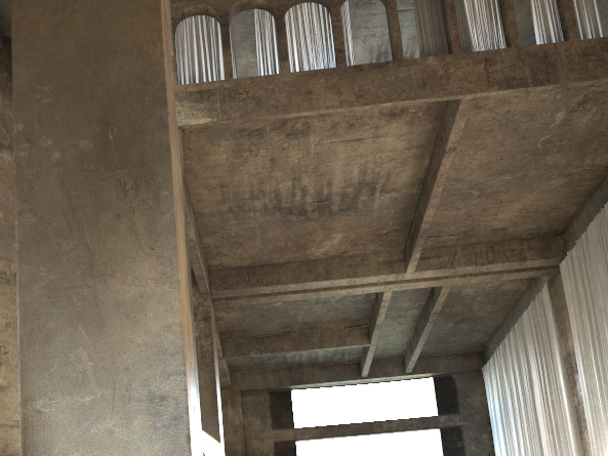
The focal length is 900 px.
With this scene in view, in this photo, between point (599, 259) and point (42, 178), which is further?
point (599, 259)

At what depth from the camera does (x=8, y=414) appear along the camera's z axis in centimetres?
673

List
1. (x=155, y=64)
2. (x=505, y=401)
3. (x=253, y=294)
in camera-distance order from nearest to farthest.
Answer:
(x=155, y=64) < (x=253, y=294) < (x=505, y=401)

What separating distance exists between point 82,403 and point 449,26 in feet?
35.7

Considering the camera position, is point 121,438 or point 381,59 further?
point 381,59

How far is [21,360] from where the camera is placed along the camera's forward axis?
5.69 m

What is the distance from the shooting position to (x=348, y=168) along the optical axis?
1742 cm

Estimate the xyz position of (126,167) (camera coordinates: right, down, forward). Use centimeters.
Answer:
(-121, -41, 626)

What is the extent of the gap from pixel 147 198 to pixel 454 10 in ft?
32.8

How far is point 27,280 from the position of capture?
19.4ft

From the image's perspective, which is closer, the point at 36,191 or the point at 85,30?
the point at 36,191

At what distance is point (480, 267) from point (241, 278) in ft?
18.0

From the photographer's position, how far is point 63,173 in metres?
6.24

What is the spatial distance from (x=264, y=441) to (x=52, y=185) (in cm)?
2381

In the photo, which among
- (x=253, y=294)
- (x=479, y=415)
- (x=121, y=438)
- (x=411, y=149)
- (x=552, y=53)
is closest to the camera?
(x=121, y=438)

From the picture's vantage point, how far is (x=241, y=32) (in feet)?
67.4

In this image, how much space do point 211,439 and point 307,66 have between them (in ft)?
28.3

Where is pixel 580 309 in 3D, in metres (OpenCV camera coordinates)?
(5.91, 1.79, 19.97)

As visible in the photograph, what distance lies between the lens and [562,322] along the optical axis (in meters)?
21.8

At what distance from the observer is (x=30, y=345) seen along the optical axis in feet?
18.8

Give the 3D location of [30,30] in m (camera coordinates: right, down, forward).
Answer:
(-1.96, -1.40, 6.70)

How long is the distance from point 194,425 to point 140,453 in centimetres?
50

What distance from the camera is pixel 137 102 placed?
646cm
